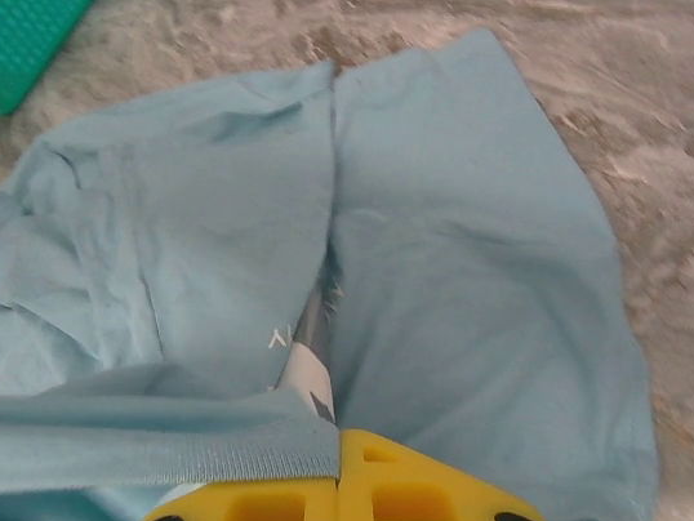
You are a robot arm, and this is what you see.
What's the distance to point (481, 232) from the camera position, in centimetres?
32.4 centimetres
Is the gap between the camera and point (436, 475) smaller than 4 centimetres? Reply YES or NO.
NO
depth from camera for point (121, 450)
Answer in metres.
0.070 metres
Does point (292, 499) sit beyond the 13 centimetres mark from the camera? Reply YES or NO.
NO
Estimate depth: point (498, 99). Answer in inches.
14.3 inches
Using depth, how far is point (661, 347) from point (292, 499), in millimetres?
276 millimetres
